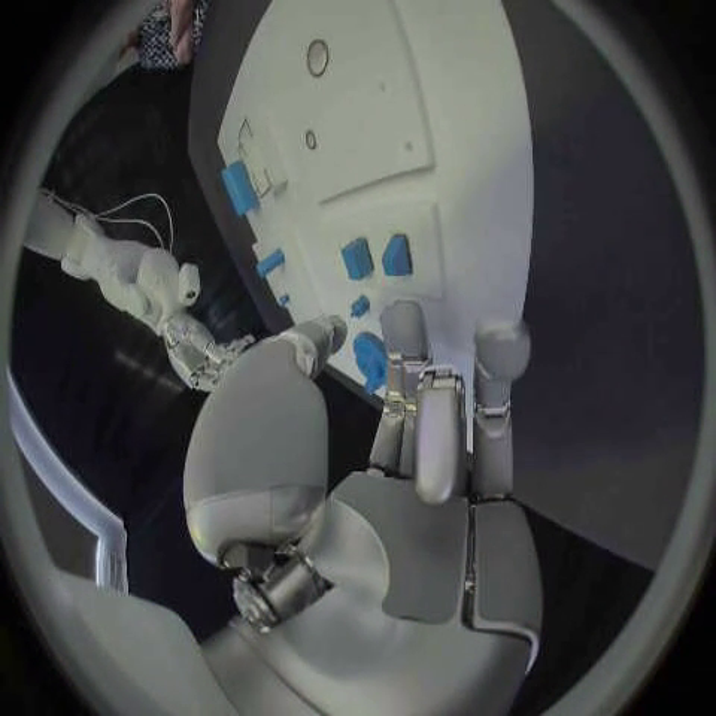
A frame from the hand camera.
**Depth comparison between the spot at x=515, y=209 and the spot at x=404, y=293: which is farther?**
That's the spot at x=404, y=293.

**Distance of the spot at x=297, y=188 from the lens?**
Around 0.170 m.

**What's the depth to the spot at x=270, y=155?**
Its depth is about 0.150 m.

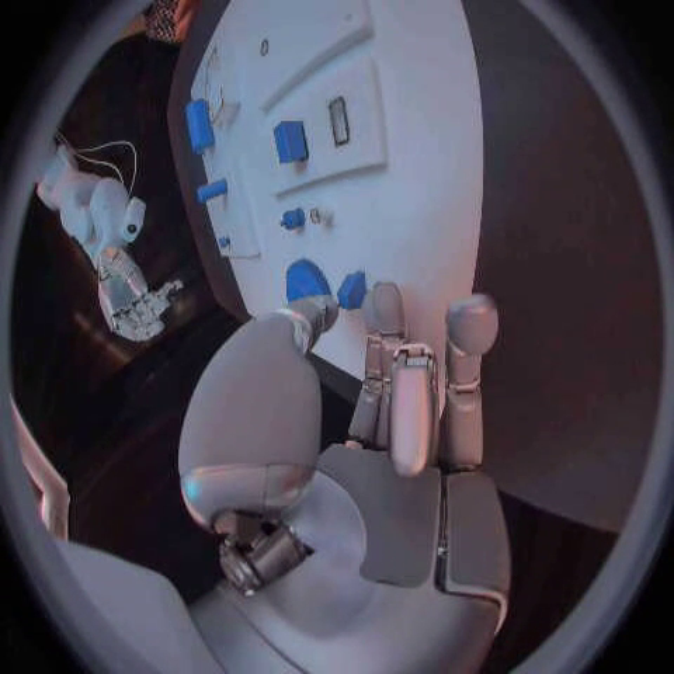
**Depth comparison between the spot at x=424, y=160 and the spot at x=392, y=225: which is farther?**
That's the spot at x=392, y=225.

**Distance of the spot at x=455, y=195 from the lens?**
Around 0.079 m.

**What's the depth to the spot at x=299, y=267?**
Its depth is about 0.177 m.

